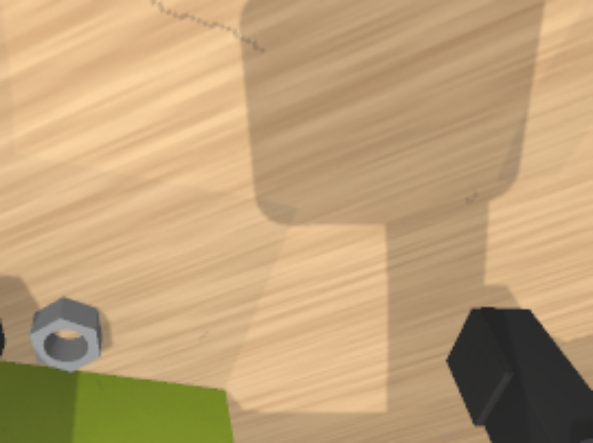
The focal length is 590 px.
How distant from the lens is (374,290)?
126 mm

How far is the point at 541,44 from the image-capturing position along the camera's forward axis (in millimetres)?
105

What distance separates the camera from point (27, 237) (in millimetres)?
100

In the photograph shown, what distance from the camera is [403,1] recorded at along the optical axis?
0.312 feet

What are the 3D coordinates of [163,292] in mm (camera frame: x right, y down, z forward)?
(-27, 14, 114)

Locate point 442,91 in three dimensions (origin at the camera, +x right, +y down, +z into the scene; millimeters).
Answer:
(23, -21, 105)

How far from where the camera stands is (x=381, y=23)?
96 millimetres

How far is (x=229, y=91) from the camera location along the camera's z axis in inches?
3.76

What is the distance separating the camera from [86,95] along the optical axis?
90 mm

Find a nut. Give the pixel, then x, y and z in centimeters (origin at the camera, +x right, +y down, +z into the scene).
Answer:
(66,347), at (-4.7, 2.6, 11.3)

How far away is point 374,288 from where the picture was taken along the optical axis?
0.413 ft
